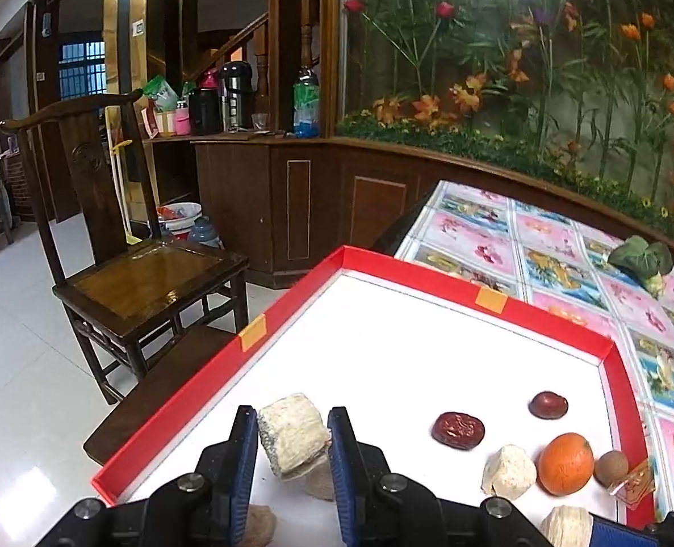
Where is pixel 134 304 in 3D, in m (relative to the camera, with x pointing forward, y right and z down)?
(0.712, -0.466, 0.060)

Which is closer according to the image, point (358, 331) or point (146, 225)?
point (358, 331)

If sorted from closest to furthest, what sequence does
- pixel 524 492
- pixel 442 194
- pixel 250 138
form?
pixel 524 492, pixel 442 194, pixel 250 138

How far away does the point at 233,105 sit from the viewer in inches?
62.08

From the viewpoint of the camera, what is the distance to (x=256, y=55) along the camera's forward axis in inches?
57.87

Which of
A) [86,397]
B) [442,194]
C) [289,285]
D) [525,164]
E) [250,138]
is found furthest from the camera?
[289,285]

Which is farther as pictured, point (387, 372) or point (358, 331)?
point (358, 331)

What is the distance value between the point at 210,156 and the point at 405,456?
5.259 feet

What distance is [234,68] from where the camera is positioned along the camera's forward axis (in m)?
1.520

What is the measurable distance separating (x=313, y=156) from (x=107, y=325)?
3.587 feet

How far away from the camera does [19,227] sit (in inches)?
99.52

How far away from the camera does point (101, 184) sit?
0.806m

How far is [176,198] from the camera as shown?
1.935 metres

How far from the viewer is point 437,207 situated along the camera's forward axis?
0.553m

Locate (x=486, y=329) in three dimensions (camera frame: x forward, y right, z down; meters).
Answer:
(0.265, 0.123, 0.041)

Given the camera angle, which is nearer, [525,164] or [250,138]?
[525,164]

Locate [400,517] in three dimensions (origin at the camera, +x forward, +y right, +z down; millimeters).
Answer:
(63, 16, 52)

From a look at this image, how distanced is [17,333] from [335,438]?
1.951 meters

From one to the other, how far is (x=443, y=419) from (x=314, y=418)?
0.089 m

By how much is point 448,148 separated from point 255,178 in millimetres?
825

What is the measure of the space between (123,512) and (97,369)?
1124mm

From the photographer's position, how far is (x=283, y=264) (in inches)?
64.93

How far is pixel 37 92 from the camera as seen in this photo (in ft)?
6.456
